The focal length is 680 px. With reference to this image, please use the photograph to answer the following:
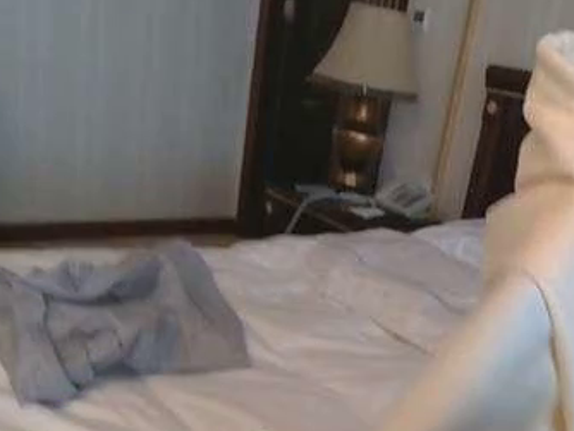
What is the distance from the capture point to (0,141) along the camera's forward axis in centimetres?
334.5

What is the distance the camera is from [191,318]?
124.0 centimetres

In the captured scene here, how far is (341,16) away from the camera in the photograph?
12.541 ft

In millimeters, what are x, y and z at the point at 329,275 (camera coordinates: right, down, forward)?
(105, 149, 1673)

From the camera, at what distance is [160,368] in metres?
1.14

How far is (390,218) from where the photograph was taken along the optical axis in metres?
2.48

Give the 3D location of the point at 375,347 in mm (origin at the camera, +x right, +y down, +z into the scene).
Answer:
(176, 264, 1331)

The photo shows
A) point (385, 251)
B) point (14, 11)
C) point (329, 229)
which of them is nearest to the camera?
point (385, 251)

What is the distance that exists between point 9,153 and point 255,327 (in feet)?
7.80

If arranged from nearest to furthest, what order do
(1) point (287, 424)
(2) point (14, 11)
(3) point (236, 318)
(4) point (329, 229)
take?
1. (1) point (287, 424)
2. (3) point (236, 318)
3. (4) point (329, 229)
4. (2) point (14, 11)

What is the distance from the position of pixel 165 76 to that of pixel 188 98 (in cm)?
16.6

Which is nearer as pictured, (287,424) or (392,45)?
(287,424)

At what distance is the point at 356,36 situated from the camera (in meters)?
2.63

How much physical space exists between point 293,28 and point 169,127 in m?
0.85

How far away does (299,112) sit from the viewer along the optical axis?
13.054 feet

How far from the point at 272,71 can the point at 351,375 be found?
2.86m

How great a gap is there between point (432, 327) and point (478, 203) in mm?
1236

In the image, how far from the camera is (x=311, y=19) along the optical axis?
150.95 inches

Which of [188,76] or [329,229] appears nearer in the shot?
[329,229]

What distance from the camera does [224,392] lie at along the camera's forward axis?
1.10 metres

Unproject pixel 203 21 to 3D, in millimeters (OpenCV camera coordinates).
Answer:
(-409, -979, 3693)

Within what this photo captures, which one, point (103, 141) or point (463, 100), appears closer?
point (463, 100)

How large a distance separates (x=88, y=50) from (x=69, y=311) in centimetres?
251.8
